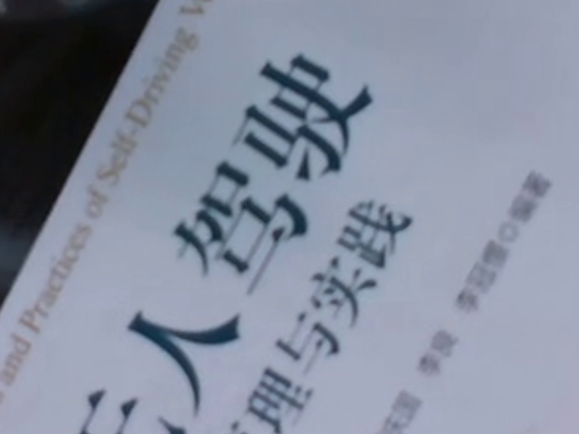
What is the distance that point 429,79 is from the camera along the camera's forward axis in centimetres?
16.9

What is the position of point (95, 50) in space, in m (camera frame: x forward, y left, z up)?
(0.175, 0.029, 0.025)

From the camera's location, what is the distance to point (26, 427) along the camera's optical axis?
180 millimetres

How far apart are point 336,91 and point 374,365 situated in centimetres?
4.0

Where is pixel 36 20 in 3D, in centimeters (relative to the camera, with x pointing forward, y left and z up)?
(17.6, 3.8, 3.0)

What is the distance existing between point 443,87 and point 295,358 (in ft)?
0.145

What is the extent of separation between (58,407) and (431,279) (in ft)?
0.194

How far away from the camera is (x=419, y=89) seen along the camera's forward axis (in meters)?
0.169

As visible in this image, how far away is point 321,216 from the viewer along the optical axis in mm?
172

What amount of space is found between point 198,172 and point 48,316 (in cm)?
3.2

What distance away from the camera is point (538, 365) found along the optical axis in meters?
0.169

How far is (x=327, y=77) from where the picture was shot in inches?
6.72

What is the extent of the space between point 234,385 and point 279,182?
0.031 meters

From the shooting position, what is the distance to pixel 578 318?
16.8 centimetres

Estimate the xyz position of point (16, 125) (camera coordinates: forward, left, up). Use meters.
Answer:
(0.177, 0.041, 0.014)

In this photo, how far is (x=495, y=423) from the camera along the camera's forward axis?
0.559 ft

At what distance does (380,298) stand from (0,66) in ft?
0.218

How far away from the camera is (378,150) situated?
0.558 ft
